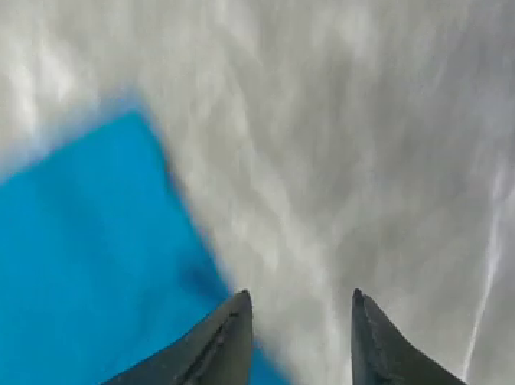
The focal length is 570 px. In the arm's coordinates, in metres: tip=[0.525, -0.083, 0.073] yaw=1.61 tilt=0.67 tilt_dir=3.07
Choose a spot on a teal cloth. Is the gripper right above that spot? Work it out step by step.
Teal cloth: pixel (80, 268)
Spot straight below the gripper: (294, 256)
Offset right in the image ≈ -0.075 m
Offset up in the image ≈ -0.002 m
Image right, in the arm's axes = (cos(yaw), sin(yaw)) = (cos(1.61), sin(1.61)) = (-0.039, 0.999)
Image up, in the arm's axes = (-sin(yaw), cos(yaw)) = (-0.999, -0.039)
Move = offset right · image right + offset up · image up = -0.075 · (-0.039, 0.999) + (-0.002) · (-0.999, -0.039) = (0.005, -0.075) m
New position = tip + move = (0.525, -0.083) + (0.005, -0.075) = (0.530, -0.158) m
Distance to move = √(0.005² + (-0.075)²) = 0.075 m
Lined up (within 0.02 m)? 0.075 ≥ 0.02, so no
